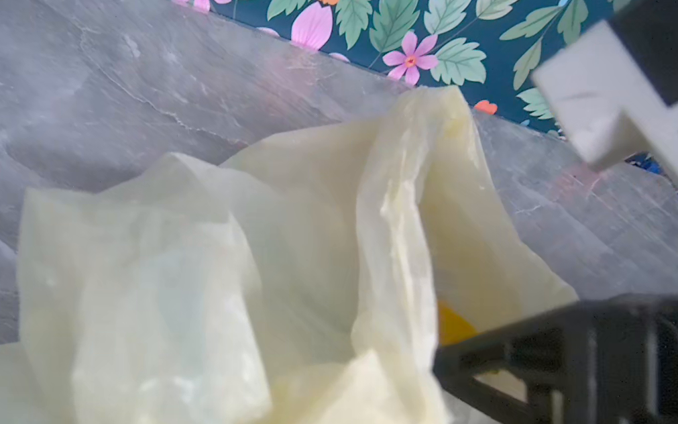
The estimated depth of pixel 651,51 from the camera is 14.2 centimetres.
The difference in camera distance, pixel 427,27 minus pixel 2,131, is 29.8 centimetres.
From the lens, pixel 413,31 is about 54.6 centimetres away.
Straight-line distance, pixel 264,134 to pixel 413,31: 24.8 centimetres.
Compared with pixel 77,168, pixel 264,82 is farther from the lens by 15.3 centimetres.
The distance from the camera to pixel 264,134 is 37.4 centimetres.
